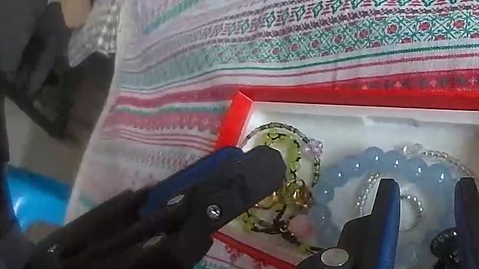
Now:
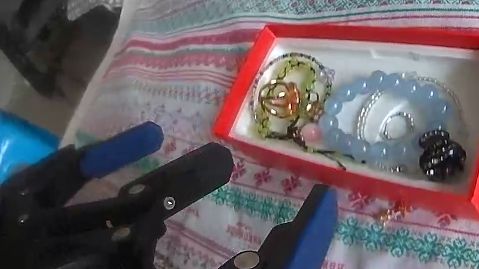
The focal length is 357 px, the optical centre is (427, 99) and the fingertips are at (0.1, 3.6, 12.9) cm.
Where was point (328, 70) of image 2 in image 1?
[315, 142]
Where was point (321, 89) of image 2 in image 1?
[308, 168]
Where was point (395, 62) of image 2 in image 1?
[394, 130]
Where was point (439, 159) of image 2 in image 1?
out of view
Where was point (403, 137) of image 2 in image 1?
[411, 230]
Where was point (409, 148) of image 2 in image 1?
[420, 252]
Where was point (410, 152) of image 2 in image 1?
[421, 257]
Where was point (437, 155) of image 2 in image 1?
[453, 266]
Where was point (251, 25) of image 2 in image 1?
[230, 79]
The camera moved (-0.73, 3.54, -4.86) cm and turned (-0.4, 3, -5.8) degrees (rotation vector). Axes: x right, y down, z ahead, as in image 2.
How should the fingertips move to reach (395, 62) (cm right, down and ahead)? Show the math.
Same point in image 1: (394, 130)
Lens distortion: small
Without the rotation = (394, 130) rotated by (0.4, -3, 5.8) degrees = (372, 123)
Parallax in y = 123 − 62 = 61 px
Pixels from centre = 123 − 99 = 24 px
Depth = (focal length × move down − pixels from centre × move ahead) ÷ parallax = (357 × 3.54 − 24 × (-4.86)) ÷ 61 = (1263.78 − (-116.64)) ÷ 61 = 1380.42 ÷ 61 = 22.6 cm
Right of the camera = (x − centre x) × depth ÷ focal length = (395 − 427) × 22.6 ÷ 357 = -2.0 cm
Down from the camera = (y − centre y) × depth ÷ focal length = (62 − 99) × 22.6 ÷ 357 = -2.3 cm
Offset = (right, down, depth) − fingertips = (-2.0, -2.3, 22.6) − (0.1, 3.6, 12.9) = (-2.1, -5.9, 9.7) cm
Between the fingers? no
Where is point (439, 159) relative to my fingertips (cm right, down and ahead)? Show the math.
Same point in image 1: out of view, so can't triangulate
Estimated depth ≈ 17.3 cm
Right of the camera = (x − centre x) × depth ÷ focal length = (439 − 427) × 17.3 ÷ 357 = 0.6 cm
Down from the camera = (y − centre y) × depth ÷ focal length = (159 − 99) × 17.3 ÷ 357 = 2.9 cm
Offset = (right, down, depth) − fingertips = (0.6, 2.9, 17.3) − (0.1, 3.6, 12.9) = (0.5, -0.7, 4.4) cm
Between the fingers? no
